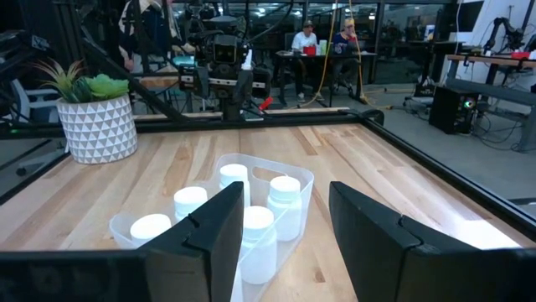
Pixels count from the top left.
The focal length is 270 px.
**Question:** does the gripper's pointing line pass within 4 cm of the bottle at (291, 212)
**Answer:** No.

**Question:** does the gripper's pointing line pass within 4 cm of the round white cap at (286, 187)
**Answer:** No.

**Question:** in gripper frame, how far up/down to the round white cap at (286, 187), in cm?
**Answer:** Move 9.4 cm down.

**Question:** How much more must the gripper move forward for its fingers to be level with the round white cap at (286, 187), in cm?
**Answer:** 18.6 cm in the pointing direction.

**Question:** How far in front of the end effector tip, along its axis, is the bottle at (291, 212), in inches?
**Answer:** It's 5.8 in.

